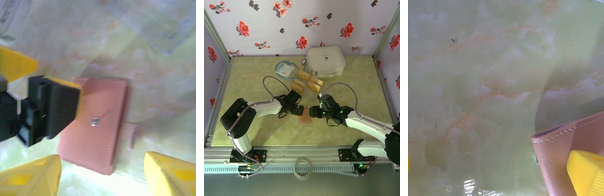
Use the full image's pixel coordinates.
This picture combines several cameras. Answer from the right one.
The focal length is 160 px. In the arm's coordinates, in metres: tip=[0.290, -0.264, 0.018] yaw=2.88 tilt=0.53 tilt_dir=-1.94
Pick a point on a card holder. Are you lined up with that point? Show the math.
Card holder: pixel (560, 151)
Spot straight below the gripper: (487, 145)
Gap right in the image ≈ 0.042 m
Gap up in the image ≈ -0.001 m
Image right, in the arm's axes = (cos(yaw), sin(yaw)) = (cos(2.88), sin(2.88)) = (-0.966, 0.259)
Image up, in the arm's axes = (-sin(yaw), cos(yaw)) = (-0.259, -0.966)
Move = gap right * image right + gap up * image up = 0.042 * (-0.966, 0.259) + (-0.001) * (-0.259, -0.966) = (-0.040, 0.012) m
New position = tip + move = (0.290, -0.264) + (-0.040, 0.012) = (0.250, -0.252) m
Distance to move = sqrt((-0.040)^2 + 0.012^2) = 0.042 m
Lined up (within 0.02 m)? 0.042 >= 0.02, so no
